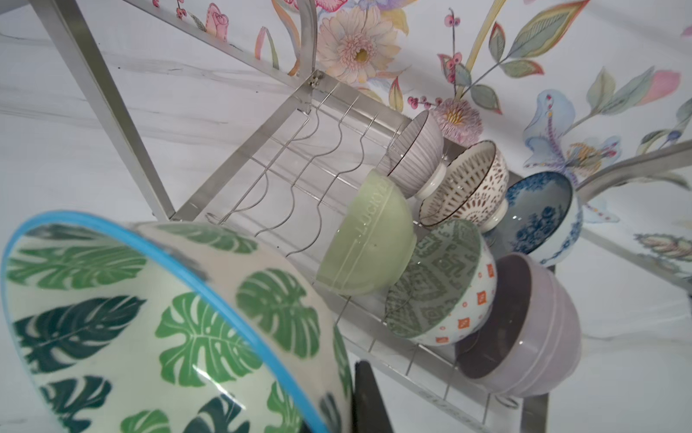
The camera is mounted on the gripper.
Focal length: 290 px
The green leaf bowl at (171, 347) or the dish rack at (94, 82): which one is nearer the camera? Answer in a sentence. Answer: Checking the green leaf bowl at (171, 347) against the dish rack at (94, 82), the one with less depth is the green leaf bowl.
The spot at pixel (46, 319) or the spot at pixel (619, 365): which one is nearer the camera? Answer in a sentence. Answer: Checking the spot at pixel (46, 319) against the spot at pixel (619, 365), the one with less depth is the spot at pixel (46, 319).
The spot at pixel (338, 399) or the spot at pixel (4, 137): which one is nearer the camera? Answer in a sentence. Answer: Checking the spot at pixel (338, 399) against the spot at pixel (4, 137), the one with less depth is the spot at pixel (338, 399).
The spot at pixel (94, 168) or the spot at pixel (149, 107): which one is nearer the camera? Answer in a sentence. Answer: Checking the spot at pixel (94, 168) against the spot at pixel (149, 107), the one with less depth is the spot at pixel (94, 168).
